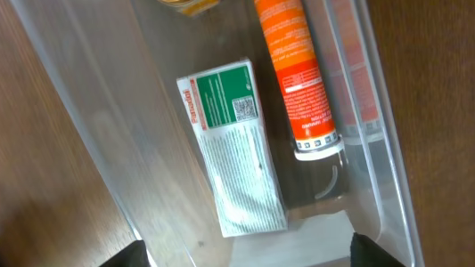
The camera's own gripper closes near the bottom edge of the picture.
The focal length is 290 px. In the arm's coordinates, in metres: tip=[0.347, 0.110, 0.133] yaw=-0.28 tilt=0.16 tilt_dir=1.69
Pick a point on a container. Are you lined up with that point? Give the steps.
Container: at (118, 44)
Spot straight below the gripper: (248, 157)
Offset right in the image ~ -0.101 m
Offset up in the image ~ 0.076 m
Image right, in the arm's axes = (cos(yaw), sin(yaw)) = (cos(-0.28), sin(-0.28)) = (0.961, -0.276)
Image up, in the arm's axes = (-sin(yaw), cos(yaw)) = (0.276, 0.961)
Move = offset right * image right + offset up * image up = -0.101 * (0.961, -0.276) + 0.076 * (0.276, 0.961) = (-0.076, 0.101) m
New position = tip + move = (0.347, 0.110) + (-0.076, 0.101) = (0.271, 0.211) m
Distance to move = sqrt((-0.076)**2 + 0.101**2) = 0.126 m
Lined up (within 0.02 m)? 0.126 >= 0.02, so no
